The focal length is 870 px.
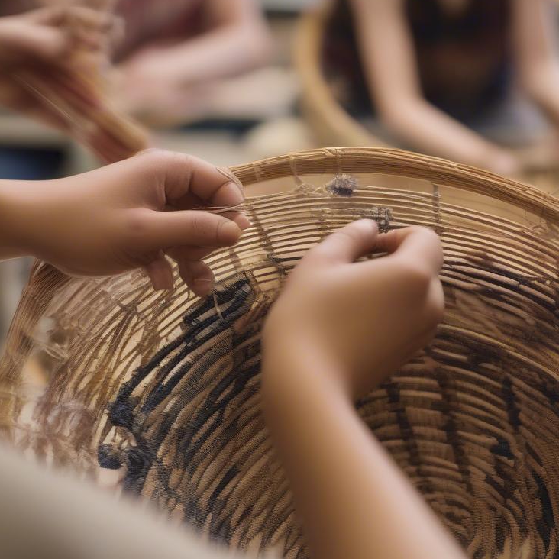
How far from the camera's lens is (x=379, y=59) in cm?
131

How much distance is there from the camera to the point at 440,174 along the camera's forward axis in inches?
21.1

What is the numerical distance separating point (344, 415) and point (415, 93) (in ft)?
3.40

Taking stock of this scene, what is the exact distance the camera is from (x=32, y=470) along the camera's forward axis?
226 millimetres

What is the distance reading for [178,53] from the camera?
143 cm

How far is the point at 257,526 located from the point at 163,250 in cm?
24

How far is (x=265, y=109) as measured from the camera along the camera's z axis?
5.47 feet

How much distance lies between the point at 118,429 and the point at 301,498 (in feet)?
0.81

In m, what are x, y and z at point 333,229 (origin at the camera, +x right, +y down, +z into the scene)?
(0.04, -0.03, 0.59)

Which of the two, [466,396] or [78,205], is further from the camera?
[466,396]

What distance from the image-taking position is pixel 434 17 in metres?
1.38

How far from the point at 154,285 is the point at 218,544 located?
0.64 ft

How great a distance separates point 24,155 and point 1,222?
1069 millimetres

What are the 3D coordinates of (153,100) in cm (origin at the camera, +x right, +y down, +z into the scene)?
(-19, -26, 130)

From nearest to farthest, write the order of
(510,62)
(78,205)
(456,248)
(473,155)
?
1. (78,205)
2. (456,248)
3. (473,155)
4. (510,62)

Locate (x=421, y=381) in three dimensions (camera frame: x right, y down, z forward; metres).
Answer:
(0.11, 0.08, 0.64)

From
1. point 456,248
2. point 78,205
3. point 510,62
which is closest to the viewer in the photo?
point 78,205

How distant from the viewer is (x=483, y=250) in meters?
0.58

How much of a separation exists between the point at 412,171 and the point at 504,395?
18cm

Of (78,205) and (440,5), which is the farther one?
(440,5)

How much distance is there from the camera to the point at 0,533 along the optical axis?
0.70 ft

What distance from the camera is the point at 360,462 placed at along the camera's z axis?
330mm

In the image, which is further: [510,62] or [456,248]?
[510,62]
